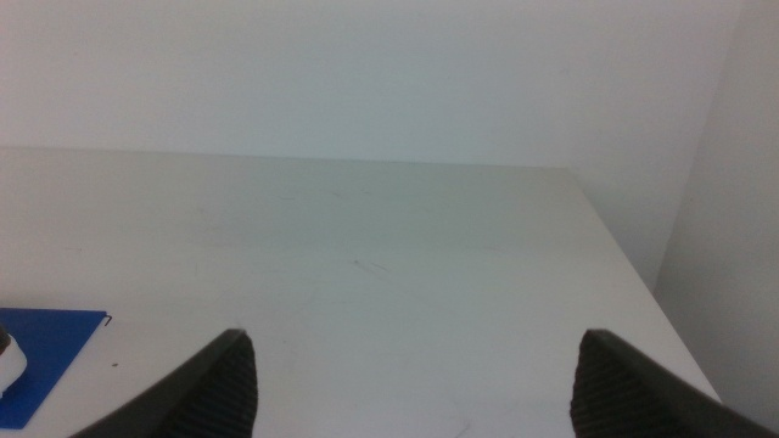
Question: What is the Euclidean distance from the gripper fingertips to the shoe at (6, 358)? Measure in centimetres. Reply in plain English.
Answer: 30.2 cm away.

